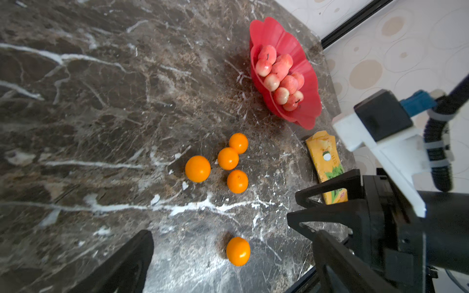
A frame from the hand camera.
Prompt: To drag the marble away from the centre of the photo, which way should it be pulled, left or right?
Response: left

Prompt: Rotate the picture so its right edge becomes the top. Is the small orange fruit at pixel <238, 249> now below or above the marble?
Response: above

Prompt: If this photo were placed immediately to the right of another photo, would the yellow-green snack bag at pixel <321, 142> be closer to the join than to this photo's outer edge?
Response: no

